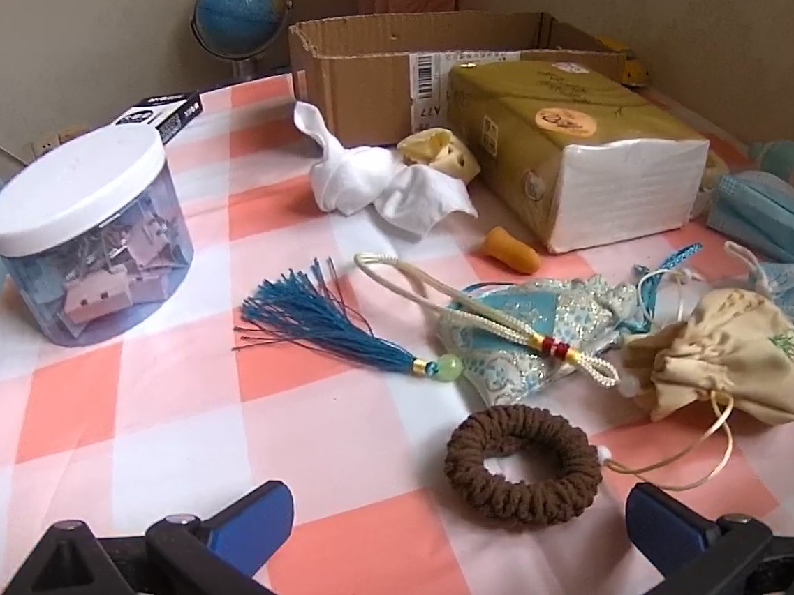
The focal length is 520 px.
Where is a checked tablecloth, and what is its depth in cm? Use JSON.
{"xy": [175, 396], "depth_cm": 18.5}
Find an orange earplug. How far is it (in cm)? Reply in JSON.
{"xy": [514, 250], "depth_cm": 23.4}
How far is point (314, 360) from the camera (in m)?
0.198
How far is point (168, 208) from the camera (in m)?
0.211
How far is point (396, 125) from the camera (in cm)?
31.0
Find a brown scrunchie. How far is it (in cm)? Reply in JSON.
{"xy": [522, 467], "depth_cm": 16.8}
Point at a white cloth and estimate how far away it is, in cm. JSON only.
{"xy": [385, 183], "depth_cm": 25.3}
